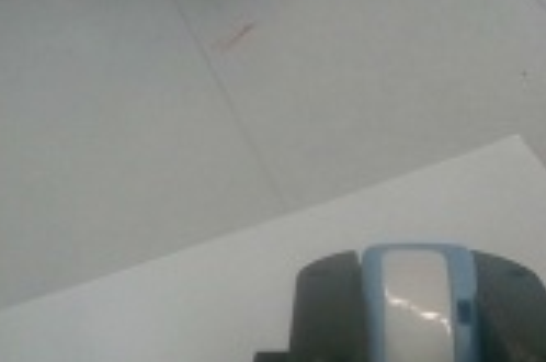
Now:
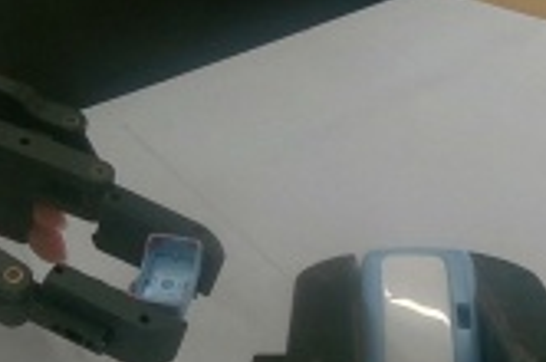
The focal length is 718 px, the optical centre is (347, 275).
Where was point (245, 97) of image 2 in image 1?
out of view
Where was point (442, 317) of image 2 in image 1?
moved
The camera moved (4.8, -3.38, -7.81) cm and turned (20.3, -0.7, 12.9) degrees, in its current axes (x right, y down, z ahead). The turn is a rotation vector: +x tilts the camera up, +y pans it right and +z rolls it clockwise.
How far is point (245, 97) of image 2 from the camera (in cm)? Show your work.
Match in image 1: out of view, so can't triangulate
Depth by eye ≈ 47.7 cm
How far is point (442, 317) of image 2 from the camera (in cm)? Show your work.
Match in image 1: it moved, so can't triangulate
Depth by eye ≈ 8.8 cm
